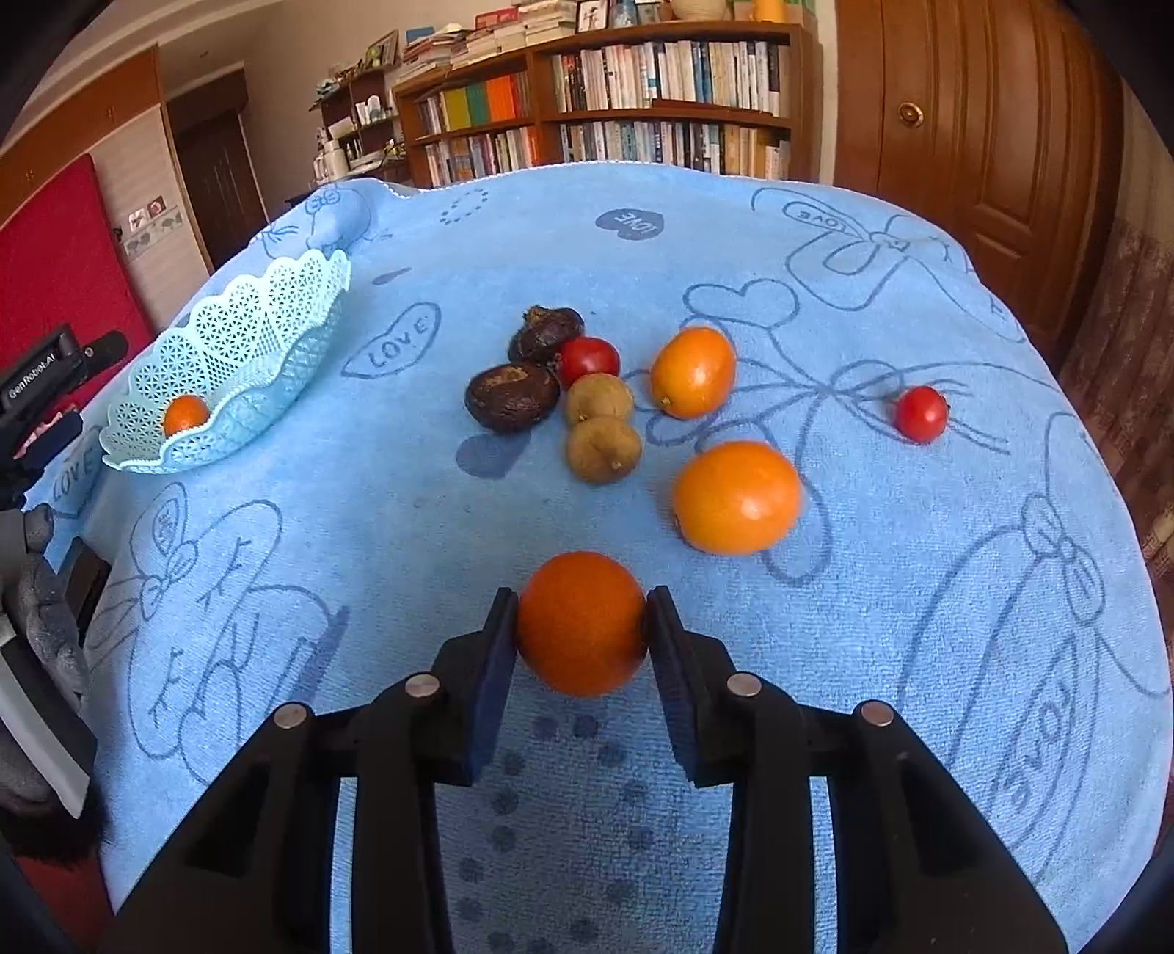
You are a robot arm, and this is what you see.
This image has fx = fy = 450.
Input: In terms of the image's left and right, which way does the basket at pixel x=246, y=349 go to reach the dark fruit at pixel x=507, y=398?
Output: right
Input: I'm curious, is the dark fruit at pixel x=507, y=398 narrower than 9 centimetres? (yes/no)
Output: Yes
Input: For the tomato at pixel x=923, y=412, the stationary target, which direction must the dark fruit at pixel x=507, y=398 be moved horizontally in the image?
Output: right
Input: Is the tomato at pixel x=923, y=412 at a smaller or larger distance from the camera than the basket at pixel x=246, y=349? Say closer or farther.
Output: closer
Input: If the gripper picked up the dark fruit at pixel x=507, y=398, would it bring it closer to the camera or farther from the camera to place it at the basket at pixel x=246, y=349?
Output: farther
